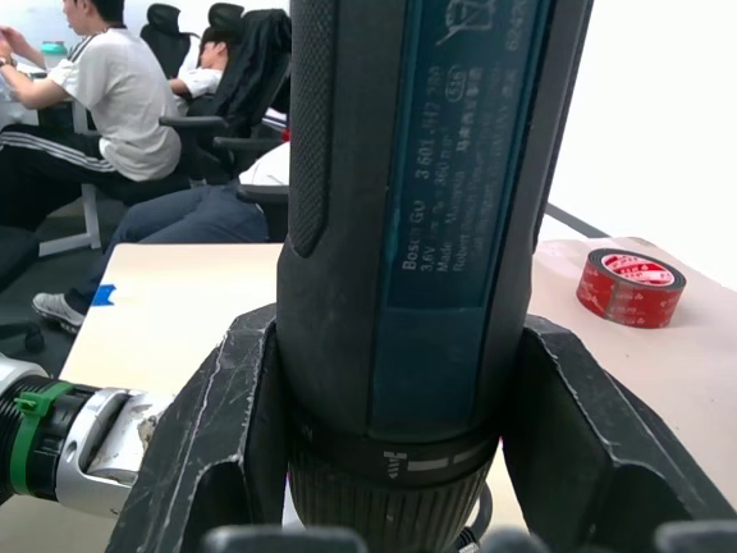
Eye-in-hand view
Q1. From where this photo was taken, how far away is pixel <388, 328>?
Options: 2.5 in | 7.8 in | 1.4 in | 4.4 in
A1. 2.5 in

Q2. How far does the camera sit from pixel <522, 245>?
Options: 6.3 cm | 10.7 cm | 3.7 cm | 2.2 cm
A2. 6.3 cm

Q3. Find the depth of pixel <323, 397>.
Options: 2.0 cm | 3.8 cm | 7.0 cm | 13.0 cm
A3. 7.0 cm

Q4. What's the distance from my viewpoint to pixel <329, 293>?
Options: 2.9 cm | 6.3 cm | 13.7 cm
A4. 6.3 cm

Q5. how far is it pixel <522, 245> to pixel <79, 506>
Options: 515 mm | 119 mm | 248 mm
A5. 248 mm

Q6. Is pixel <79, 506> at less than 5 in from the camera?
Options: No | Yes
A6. No

